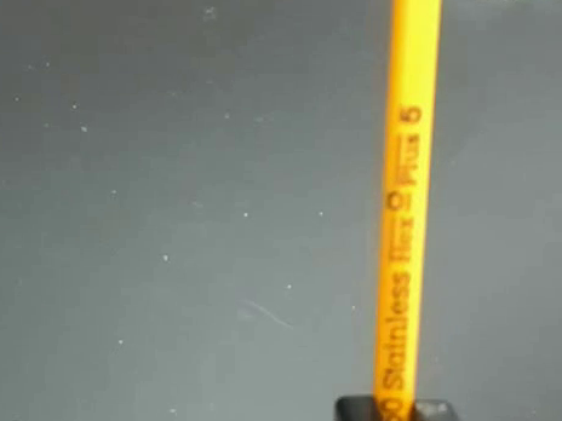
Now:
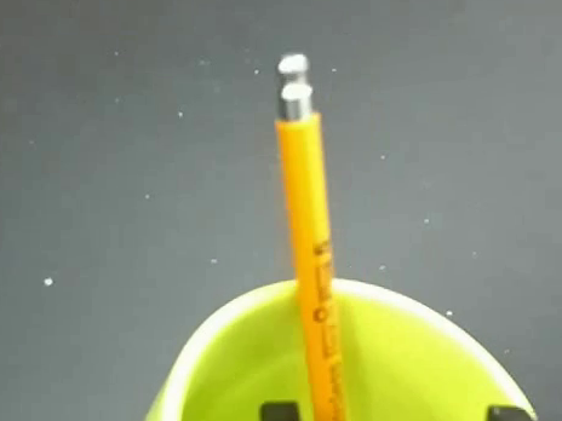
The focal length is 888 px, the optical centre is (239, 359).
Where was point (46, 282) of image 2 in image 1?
out of view
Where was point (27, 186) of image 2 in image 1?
[9, 327]
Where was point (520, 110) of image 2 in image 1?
[498, 260]
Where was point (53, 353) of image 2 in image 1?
out of view
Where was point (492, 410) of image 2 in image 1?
moved
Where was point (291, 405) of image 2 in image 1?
moved
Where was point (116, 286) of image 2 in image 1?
out of view
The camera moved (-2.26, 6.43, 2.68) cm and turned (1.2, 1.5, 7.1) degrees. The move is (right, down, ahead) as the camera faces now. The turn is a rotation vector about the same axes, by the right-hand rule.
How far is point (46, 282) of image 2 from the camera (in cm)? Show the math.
In image 1: out of view, so can't triangulate
Depth ≈ 28.3 cm
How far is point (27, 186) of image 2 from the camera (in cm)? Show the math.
In image 1: (9, 327)
Lens distortion: small
Without the rotation = (9, 327) rotated by (-1.2, -1.5, -7.1) degrees = (-17, 376)
Shift in y = 376 - 186 = 190 px
Pixels from centre = 376 - 359 = 17 px
Depth = (focal length × move down - pixels from centre × move ahead) / shift = (888 × 6.43 - 17 × 2.68) / 190 = (5709.84 - 45.56) / 190 = 5664.28 / 190 = 29.8 cm
